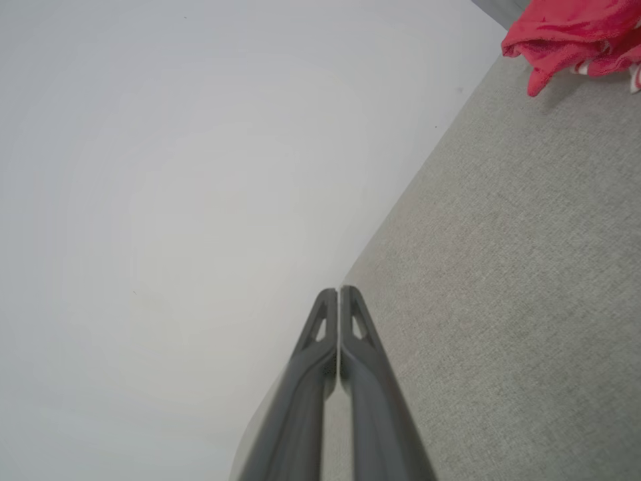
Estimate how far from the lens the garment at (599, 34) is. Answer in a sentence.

I'd say 18.0 cm.

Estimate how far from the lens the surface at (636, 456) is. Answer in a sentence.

I'd say 12.2 cm.

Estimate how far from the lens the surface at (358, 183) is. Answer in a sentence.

I'd say 60.9 cm.

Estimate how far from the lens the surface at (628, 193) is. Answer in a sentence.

I'd say 16.1 cm.

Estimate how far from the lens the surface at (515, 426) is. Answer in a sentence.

I'd say 16.9 cm.

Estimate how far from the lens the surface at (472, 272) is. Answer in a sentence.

I'd say 23.7 cm.

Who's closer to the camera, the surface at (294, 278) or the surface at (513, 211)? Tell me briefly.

the surface at (513, 211)

